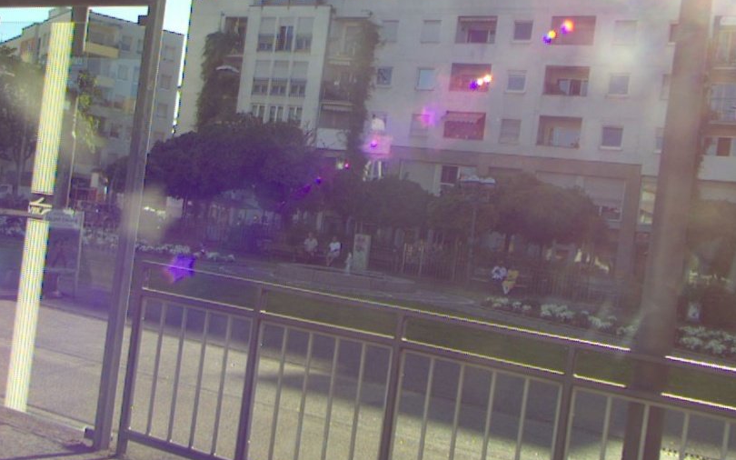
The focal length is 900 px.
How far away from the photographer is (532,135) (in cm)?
5332

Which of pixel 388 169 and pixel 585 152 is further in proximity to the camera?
pixel 388 169

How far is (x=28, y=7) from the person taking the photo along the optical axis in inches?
189

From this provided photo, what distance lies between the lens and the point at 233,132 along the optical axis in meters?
36.1

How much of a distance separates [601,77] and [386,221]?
14343 millimetres

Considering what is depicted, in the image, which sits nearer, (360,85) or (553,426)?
(553,426)

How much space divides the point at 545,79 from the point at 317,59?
14.4m

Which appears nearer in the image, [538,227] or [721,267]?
[721,267]

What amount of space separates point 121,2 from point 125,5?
0.28 feet

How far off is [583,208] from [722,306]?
14682 mm

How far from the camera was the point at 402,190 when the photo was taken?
4898cm

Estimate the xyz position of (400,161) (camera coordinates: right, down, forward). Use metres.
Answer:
(1.88, -4.08, 56.55)

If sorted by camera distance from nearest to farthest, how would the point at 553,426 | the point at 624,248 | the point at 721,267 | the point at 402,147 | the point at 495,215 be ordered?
the point at 553,426, the point at 721,267, the point at 495,215, the point at 624,248, the point at 402,147

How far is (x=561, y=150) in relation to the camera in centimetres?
5260

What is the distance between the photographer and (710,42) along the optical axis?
351 centimetres

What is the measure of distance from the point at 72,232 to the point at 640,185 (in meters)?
42.7

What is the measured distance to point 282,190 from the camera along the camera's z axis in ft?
125

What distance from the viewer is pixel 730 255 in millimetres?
31778

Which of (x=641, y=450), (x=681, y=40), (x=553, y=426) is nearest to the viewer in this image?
(x=681, y=40)

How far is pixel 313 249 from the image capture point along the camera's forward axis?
35.8m

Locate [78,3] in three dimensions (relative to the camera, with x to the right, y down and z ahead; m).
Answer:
(-1.55, -1.17, 4.63)

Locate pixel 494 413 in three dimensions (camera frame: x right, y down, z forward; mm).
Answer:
(1243, 1771, 9285)

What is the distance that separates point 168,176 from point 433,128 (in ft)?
58.6
